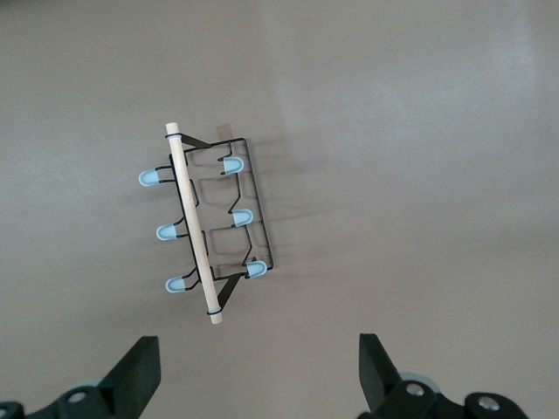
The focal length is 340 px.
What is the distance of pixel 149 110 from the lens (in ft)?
1.853

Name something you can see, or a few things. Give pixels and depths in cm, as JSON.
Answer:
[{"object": "cup holder", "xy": [195, 227], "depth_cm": 41.0}]

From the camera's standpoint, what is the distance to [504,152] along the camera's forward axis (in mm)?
557

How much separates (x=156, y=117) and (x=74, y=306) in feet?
1.215

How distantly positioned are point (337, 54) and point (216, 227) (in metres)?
0.350

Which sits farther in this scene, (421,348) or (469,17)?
(421,348)

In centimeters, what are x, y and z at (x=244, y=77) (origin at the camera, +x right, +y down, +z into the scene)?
(-6.3, -22.4, 55.5)

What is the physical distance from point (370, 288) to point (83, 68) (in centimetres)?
61.3

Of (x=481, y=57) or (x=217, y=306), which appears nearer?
(x=217, y=306)

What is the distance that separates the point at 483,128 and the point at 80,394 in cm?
62.9

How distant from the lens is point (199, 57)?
1.815 ft

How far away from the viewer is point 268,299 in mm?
596

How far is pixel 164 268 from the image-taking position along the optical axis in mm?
594

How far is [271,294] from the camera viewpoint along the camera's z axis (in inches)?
23.41

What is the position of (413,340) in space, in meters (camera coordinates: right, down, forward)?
(0.233, 0.227, 0.597)

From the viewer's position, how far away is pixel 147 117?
56.6 cm

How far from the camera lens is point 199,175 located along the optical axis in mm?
575

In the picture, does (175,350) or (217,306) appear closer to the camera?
(217,306)
